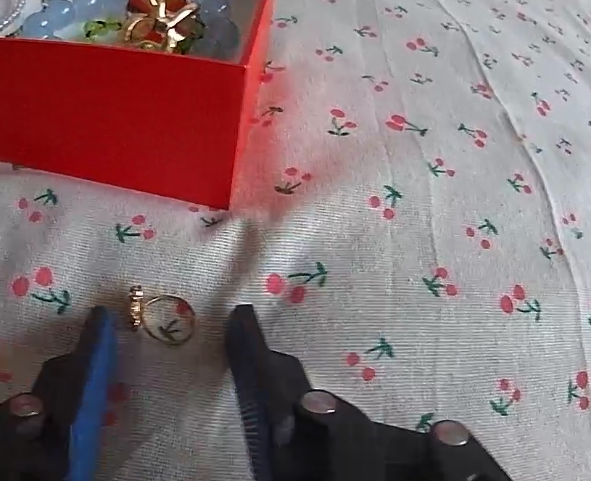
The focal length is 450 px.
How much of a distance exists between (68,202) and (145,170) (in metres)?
0.03

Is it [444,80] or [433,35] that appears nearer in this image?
[444,80]

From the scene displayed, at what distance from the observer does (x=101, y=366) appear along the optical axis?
8.8 centimetres

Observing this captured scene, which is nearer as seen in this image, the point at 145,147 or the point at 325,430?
the point at 325,430

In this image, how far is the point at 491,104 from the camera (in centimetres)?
20.8

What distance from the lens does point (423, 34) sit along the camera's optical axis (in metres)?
0.23

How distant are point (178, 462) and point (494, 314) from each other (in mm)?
107

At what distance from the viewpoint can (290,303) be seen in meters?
0.13

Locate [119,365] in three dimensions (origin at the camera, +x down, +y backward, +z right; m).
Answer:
(0.034, -0.109, -0.046)

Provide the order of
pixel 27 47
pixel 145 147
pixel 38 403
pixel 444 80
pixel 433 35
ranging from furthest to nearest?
1. pixel 433 35
2. pixel 444 80
3. pixel 145 147
4. pixel 27 47
5. pixel 38 403

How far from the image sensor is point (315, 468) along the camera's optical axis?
7.2cm

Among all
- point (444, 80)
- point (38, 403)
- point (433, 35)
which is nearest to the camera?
point (38, 403)

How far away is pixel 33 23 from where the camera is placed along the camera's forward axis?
129 mm

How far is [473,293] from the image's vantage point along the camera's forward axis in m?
0.14

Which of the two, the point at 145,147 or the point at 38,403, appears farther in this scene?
the point at 145,147

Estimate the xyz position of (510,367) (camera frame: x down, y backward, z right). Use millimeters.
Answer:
(41, -130, 72)

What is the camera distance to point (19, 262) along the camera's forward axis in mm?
119

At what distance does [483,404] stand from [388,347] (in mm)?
37

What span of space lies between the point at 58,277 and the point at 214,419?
0.207ft

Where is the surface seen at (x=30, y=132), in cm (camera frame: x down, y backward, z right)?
(-3.6, -12.6, -8.7)

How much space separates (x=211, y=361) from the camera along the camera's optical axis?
11.6 centimetres

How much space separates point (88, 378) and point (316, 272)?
0.07m

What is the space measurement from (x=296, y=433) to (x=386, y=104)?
154 mm
